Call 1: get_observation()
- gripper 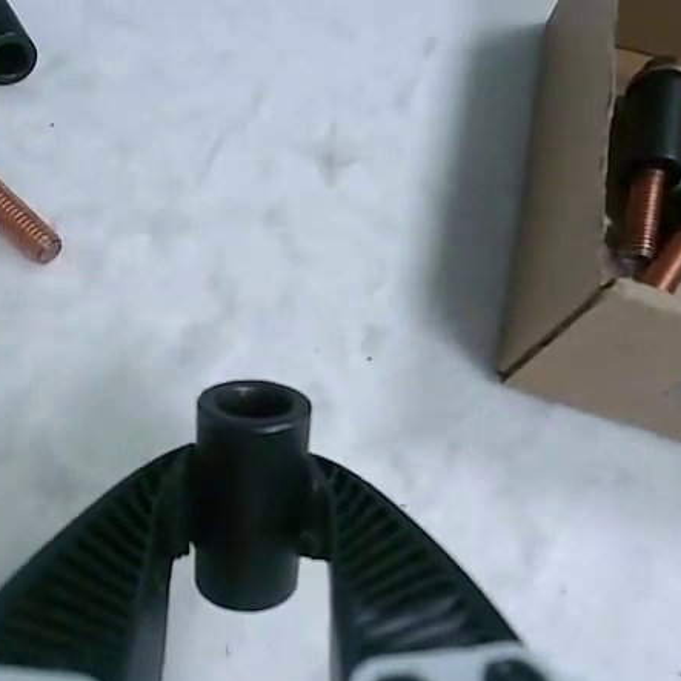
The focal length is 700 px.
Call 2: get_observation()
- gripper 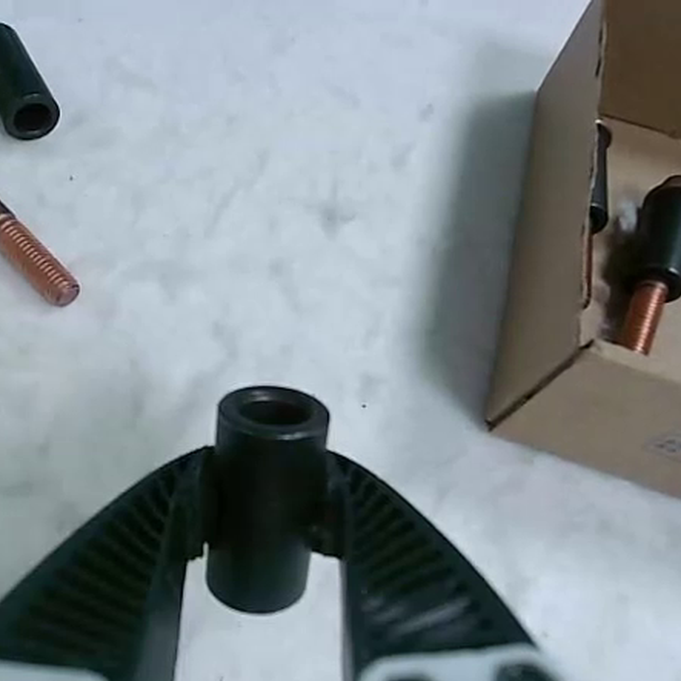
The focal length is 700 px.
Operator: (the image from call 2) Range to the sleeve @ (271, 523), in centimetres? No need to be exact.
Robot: about 12 cm
